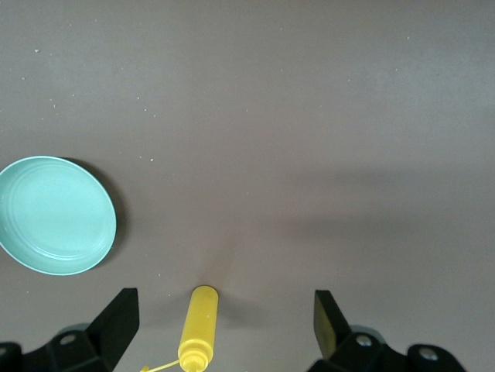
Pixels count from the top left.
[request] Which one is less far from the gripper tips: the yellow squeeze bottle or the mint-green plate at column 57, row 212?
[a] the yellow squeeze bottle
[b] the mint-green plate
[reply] a
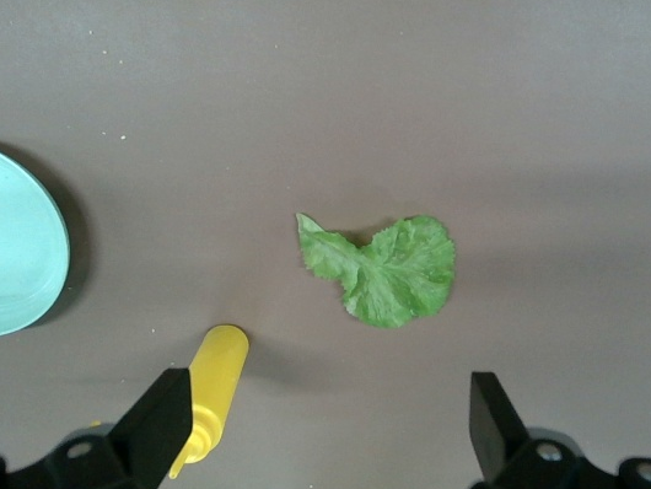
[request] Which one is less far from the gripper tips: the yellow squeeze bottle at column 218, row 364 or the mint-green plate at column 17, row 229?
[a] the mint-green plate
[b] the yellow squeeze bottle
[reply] b
